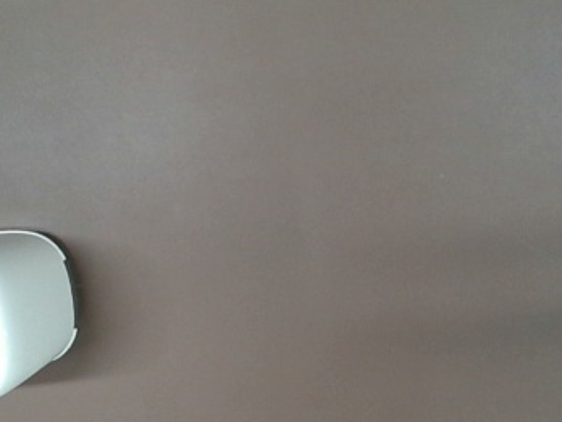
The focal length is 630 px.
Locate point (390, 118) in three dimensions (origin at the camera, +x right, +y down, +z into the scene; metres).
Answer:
(0.104, -0.087, 0.615)

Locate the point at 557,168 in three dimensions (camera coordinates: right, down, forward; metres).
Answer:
(0.267, -0.039, 0.616)

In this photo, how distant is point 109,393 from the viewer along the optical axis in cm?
62.9

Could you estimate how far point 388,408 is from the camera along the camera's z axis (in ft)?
2.062

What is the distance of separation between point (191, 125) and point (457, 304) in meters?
0.317

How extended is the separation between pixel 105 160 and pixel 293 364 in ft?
0.905

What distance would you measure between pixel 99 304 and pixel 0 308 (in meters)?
0.160

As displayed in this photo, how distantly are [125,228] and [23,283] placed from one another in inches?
5.22

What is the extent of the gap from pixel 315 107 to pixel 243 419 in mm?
322

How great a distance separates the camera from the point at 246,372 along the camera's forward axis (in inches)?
24.71

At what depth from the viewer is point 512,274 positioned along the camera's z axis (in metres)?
0.621

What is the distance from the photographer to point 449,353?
626mm

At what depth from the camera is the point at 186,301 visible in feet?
2.047

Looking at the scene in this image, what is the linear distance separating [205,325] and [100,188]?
0.564ft

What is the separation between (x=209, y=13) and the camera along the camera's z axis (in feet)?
2.003

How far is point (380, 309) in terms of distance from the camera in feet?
2.046

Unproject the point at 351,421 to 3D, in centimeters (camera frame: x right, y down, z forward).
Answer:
(7.2, 21.6, 63.0)

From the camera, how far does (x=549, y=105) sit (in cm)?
61.3
